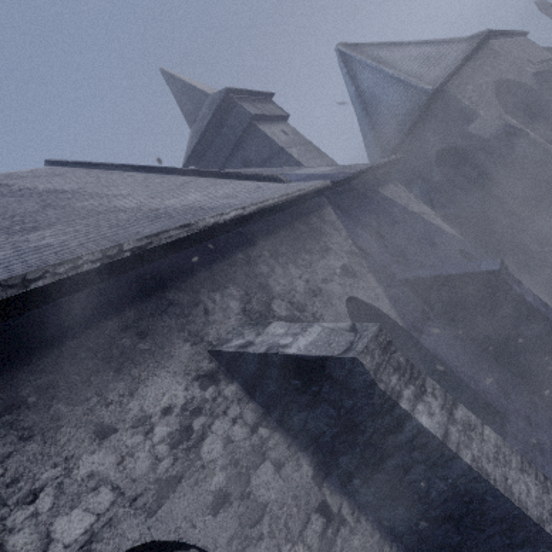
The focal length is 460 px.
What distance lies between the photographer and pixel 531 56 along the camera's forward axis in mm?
15276

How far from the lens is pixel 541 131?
13.0 m

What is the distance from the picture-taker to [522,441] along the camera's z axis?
21.1 ft

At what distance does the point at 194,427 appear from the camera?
3.98 meters

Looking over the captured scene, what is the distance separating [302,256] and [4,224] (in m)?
4.01

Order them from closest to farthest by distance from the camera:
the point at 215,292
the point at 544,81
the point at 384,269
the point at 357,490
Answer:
the point at 357,490 → the point at 215,292 → the point at 384,269 → the point at 544,81

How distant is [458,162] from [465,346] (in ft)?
27.5

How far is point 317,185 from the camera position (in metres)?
8.09

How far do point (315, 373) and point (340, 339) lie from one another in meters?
0.39

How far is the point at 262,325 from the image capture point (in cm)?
495

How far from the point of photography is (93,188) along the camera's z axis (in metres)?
8.61

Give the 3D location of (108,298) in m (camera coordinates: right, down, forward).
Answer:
(-1.56, 0.17, 4.42)

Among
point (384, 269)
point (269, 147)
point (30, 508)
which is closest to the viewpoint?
point (30, 508)

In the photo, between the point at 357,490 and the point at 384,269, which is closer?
the point at 357,490

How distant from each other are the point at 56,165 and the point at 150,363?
979 cm

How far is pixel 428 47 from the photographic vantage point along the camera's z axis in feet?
46.5

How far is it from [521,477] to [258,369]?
2.33 metres

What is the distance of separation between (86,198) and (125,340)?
4.38m

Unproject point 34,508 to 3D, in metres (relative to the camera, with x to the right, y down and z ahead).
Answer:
(-1.44, 1.36, 3.06)

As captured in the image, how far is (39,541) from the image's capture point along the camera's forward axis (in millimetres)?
2964

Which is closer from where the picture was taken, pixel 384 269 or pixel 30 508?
pixel 30 508

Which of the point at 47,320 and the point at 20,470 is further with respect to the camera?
the point at 47,320

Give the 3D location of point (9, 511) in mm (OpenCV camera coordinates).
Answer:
(-1555, 1342, 2981)
